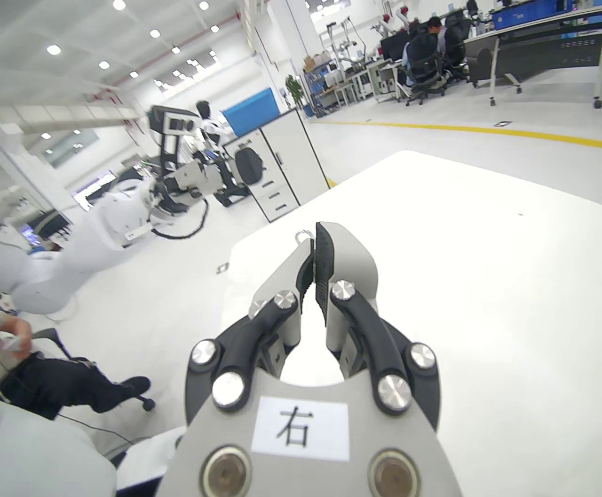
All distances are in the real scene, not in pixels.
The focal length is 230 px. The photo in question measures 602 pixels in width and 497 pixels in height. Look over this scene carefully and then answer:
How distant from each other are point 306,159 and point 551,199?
74.60 inches

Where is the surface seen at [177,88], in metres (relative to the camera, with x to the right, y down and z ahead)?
(-2.962, -3.454, 5.123)

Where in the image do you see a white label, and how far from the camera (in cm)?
(299, 428), 4.8 cm

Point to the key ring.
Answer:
(301,233)

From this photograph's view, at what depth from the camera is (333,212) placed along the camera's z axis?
1.787 ft

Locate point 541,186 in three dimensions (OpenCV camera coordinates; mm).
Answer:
(341, -69, 303)

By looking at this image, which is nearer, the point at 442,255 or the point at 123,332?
the point at 442,255

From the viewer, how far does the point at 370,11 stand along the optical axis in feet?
15.281

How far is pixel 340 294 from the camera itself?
0.084 metres

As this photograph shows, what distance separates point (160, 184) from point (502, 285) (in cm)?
45.7

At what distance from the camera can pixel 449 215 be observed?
1.144 feet

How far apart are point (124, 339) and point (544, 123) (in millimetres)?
3982

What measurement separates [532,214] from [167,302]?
2.399m

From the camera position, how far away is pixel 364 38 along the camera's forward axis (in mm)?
4739

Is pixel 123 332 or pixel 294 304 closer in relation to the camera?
pixel 294 304

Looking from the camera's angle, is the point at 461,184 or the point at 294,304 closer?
the point at 294,304

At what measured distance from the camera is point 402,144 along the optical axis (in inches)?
104.54

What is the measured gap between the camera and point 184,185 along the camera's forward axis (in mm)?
324

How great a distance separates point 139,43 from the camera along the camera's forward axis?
4001 millimetres
